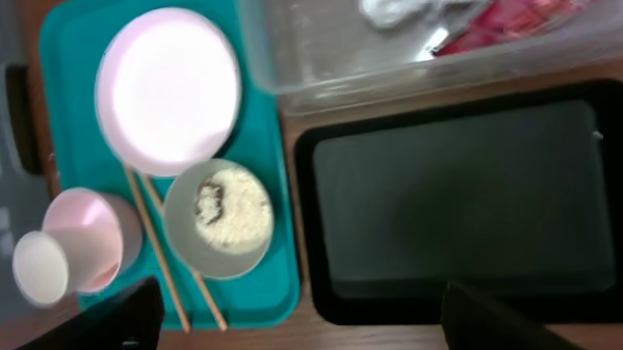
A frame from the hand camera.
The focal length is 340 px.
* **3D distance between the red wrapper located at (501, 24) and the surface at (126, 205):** 429 mm
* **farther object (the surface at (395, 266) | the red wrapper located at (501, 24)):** the surface at (395, 266)
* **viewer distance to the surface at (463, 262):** 320 mm
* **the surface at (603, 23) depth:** 283 mm
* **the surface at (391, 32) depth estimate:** 321 mm
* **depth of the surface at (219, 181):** 357 mm
